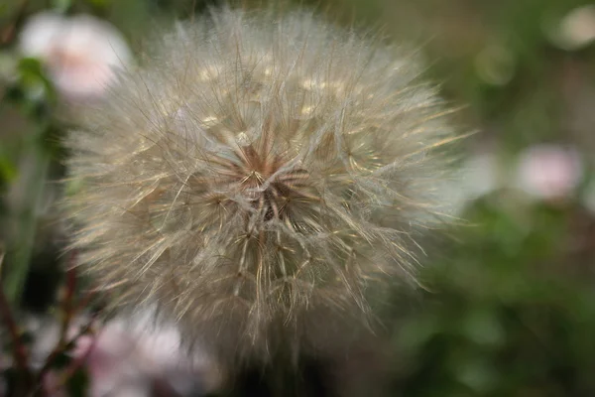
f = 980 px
[request] Estimate how far from the lens the pink flower @ x=75, y=52 is. Tell me briefly.
[reply] Looking through the camera, the pink flower @ x=75, y=52 is about 0.533m away.
[request] Determine the physical width of the pink flower @ x=75, y=52. Tell me briefly.
[reply] The real width of the pink flower @ x=75, y=52 is roughly 0.057m.
